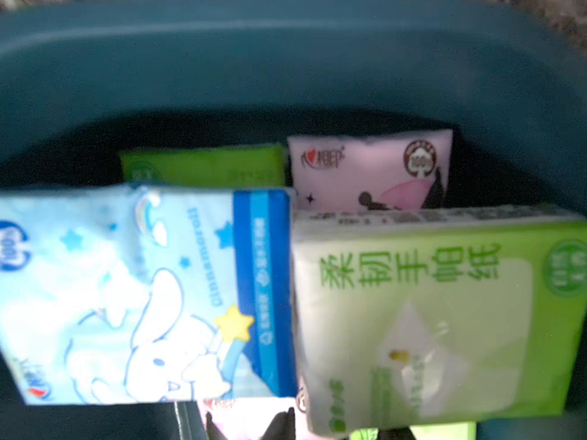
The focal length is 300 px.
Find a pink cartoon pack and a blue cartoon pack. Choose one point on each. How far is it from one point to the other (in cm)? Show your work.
Pink cartoon pack: pixel (387, 171), depth ≈ 9.1 cm
Blue cartoon pack: pixel (133, 283), depth ≈ 6.9 cm
Offset in the image plane ≈ 6.8 cm
Depth offset = 9.1 − 6.9 = 2.2 cm
Total distance = √(offset in the image plane² + depth offset²) = √(6.8² + 2.2²) = 7.1 cm
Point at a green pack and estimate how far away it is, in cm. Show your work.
Position in the image: (232, 167)
Edges: (123, 171), (284, 165)
Span in pixels = √((284 − 123)² + (171 − 165)²) = 161 px
Actual span ≈ 4.8 cm
Distance from the camera = focal length × actual span ÷ span in pixels = 300 × 4.8 ÷ 161 = 8.9 cm
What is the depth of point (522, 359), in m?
0.072
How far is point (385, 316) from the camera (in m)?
0.067
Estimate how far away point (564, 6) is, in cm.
11.5
